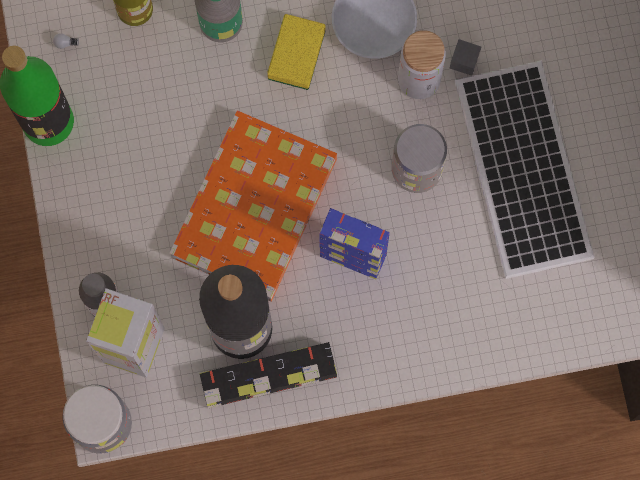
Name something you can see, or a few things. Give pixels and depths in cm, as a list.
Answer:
- bulb (64,41): 272.2 cm
- can (419,158): 258.8 cm

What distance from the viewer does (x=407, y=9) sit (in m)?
2.74

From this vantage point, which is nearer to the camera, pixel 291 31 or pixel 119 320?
pixel 119 320

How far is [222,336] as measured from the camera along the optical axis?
8.113 feet

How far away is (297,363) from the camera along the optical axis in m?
2.60

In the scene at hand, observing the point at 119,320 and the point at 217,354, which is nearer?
the point at 119,320

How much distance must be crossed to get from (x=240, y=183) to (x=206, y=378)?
28.4cm

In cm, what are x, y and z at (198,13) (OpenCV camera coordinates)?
(-17.3, -32.2, 266.2)

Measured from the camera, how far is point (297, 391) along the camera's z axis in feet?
8.63

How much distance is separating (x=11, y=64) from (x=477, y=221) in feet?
2.32

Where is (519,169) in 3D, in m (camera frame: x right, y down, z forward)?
(0.286, -0.101, 2.680)

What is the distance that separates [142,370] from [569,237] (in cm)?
63.3

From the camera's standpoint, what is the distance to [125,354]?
244.9 cm

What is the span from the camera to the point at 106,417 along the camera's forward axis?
251.3cm

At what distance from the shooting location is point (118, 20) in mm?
2749

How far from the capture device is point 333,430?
3.50 metres

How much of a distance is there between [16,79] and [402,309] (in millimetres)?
631

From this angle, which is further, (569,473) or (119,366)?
(569,473)
